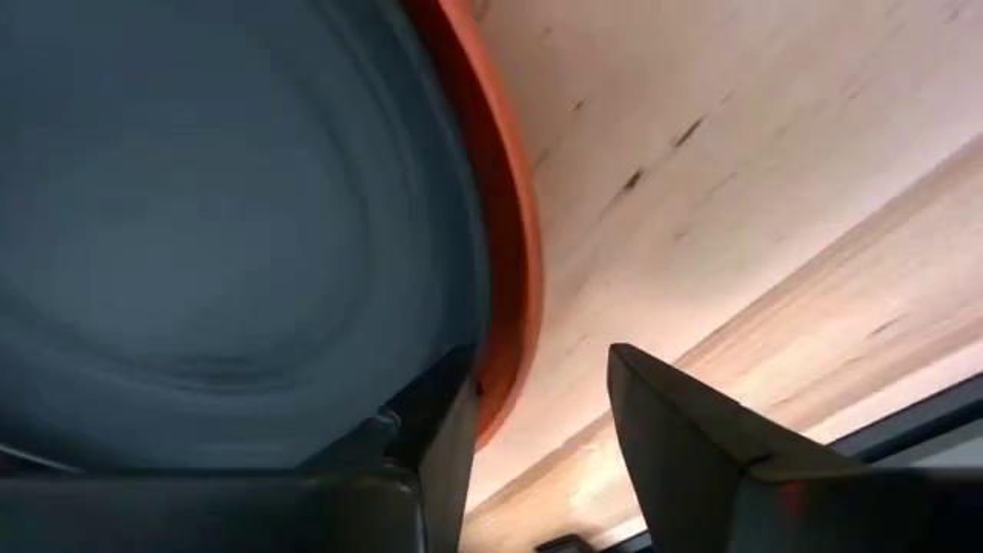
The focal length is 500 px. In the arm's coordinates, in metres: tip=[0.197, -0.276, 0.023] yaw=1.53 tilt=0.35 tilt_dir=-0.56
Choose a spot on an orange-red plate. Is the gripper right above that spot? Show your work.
Orange-red plate: pixel (516, 231)
Going straight down, the gripper lands at: (545, 345)
Gap right in the image ≈ -0.007 m
Gap up in the image ≈ 0.029 m
Image right, in the arm's axes = (cos(yaw), sin(yaw)) = (cos(1.53), sin(1.53)) = (0.041, 0.999)
Image up, in the arm's axes = (-sin(yaw), cos(yaw)) = (-0.999, 0.041)
Move = gap right · image right + gap up · image up = -0.007 · (0.041, 0.999) + 0.029 · (-0.999, 0.041) = (-0.029, -0.006) m
New position = tip + move = (0.197, -0.276) + (-0.029, -0.006) = (0.168, -0.282) m
Distance to move = √((-0.029)² + (-0.006)²) = 0.030 m
Lined up (within 0.02 m)? 0.030 ≥ 0.02, so no
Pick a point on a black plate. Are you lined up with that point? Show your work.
Black plate: pixel (231, 200)
Going straight down, the gripper lands at: (545, 345)
Gap right in the image ≈ -0.077 m
Gap up in the image ≈ 0.026 m
Image right, in the arm's axes = (cos(yaw), sin(yaw)) = (cos(1.53), sin(1.53)) = (0.041, 0.999)
Image up, in the arm's axes = (-sin(yaw), cos(yaw)) = (-0.999, 0.041)
Move = gap right · image right + gap up · image up = -0.077 · (0.041, 0.999) + 0.026 · (-0.999, 0.041) = (-0.029, -0.076) m
New position = tip + move = (0.197, -0.276) + (-0.029, -0.076) = (0.168, -0.352) m
Distance to move = √((-0.029)² + (-0.076)²) = 0.081 m
Lined up (within 0.02 m)? 0.081 ≥ 0.02, so no
